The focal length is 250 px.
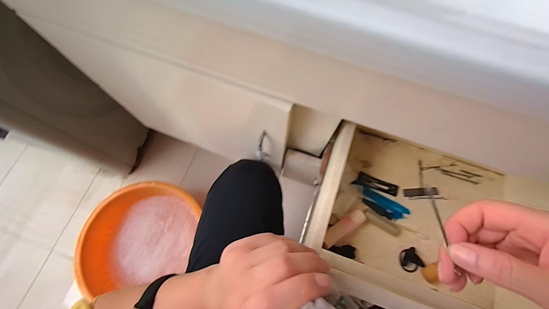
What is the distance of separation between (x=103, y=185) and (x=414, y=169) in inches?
36.52

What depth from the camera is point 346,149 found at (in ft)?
1.102

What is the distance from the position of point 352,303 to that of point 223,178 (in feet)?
0.987

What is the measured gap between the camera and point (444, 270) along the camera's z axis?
194 millimetres

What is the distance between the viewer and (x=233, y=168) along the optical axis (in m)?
0.494

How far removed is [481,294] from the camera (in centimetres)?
35.5

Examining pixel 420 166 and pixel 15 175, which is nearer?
pixel 420 166

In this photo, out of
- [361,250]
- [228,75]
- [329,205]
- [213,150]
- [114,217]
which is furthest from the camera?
[213,150]

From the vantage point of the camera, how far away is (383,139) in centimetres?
42.2

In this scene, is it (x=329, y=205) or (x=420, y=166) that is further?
(x=420, y=166)

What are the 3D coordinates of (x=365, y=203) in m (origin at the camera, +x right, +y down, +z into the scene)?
(0.143, 0.076, 0.392)

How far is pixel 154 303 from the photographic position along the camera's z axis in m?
0.274

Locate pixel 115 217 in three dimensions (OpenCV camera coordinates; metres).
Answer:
(-0.475, 0.188, 0.746)

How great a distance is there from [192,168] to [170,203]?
0.153 meters

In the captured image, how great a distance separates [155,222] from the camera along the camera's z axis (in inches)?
30.21

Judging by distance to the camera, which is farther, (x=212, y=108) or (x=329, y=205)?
(x=212, y=108)

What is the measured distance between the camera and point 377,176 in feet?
1.324

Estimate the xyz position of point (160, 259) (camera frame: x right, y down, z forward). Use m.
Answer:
(-0.342, 0.312, 0.748)

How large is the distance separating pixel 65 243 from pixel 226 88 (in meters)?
0.742

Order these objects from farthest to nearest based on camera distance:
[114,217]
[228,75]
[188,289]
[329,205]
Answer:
[228,75]
[114,217]
[329,205]
[188,289]

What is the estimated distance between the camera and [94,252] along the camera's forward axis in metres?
0.723

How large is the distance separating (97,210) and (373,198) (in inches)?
29.16

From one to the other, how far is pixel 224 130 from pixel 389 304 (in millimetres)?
824
